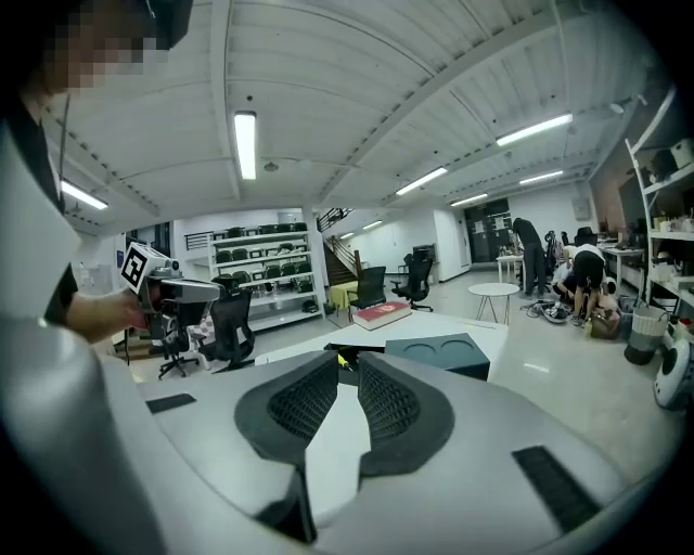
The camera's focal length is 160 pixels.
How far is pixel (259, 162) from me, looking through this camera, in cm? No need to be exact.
220 cm.

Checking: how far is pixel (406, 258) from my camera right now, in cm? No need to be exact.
540 cm.

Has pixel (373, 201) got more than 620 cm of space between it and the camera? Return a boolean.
False

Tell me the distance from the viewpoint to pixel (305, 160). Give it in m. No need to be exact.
2.09 m.

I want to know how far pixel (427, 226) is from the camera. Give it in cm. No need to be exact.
486 cm.

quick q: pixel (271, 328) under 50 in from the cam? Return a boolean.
False

